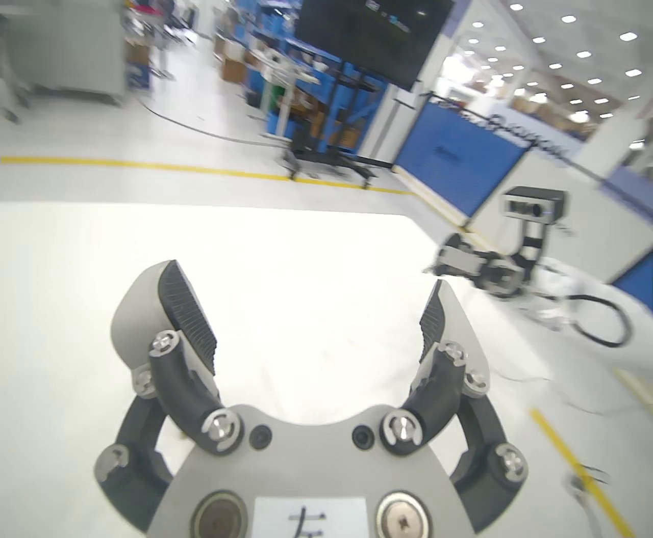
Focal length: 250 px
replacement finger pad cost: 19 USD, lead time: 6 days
please estimate depth for pixel (137, 183)
Use m. Number only.
1.66
Estimate depth: pixel (55, 163). Use m. Number only.
1.52
Could you check if the panels at (459, 157) is closer to the camera than 6.8 metres?
yes
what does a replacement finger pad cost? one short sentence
A replacement finger pad costs 19 USD.
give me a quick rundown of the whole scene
A two-fingered gripper is open over a bare white table in a large indoor workspace with a pale floor and yellow floor lines. Another robot arm with a boxy camera-like unit is off to the right. Behind the table there's a dark screen on a wheeled stand, blue panels and some cluttered shelving.
camera to pixel (330, 119) distance pls
Use m. Number only.
2.98
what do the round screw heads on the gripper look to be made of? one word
Metal
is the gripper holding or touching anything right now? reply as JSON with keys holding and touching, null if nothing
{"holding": null, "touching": null}
